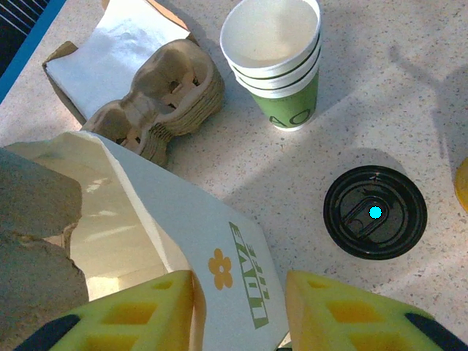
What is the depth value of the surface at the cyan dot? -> 28.3 cm
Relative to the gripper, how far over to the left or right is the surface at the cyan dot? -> 13.7 cm to the right
